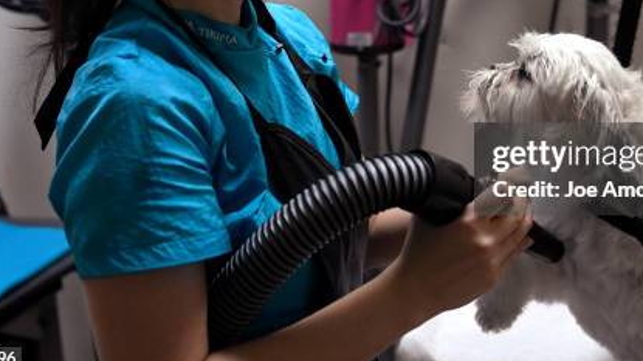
Tell me the distance between the camera and the teal scrub top. Answer in a sentence. -> The teal scrub top appears at a camera distance of 782 mm.
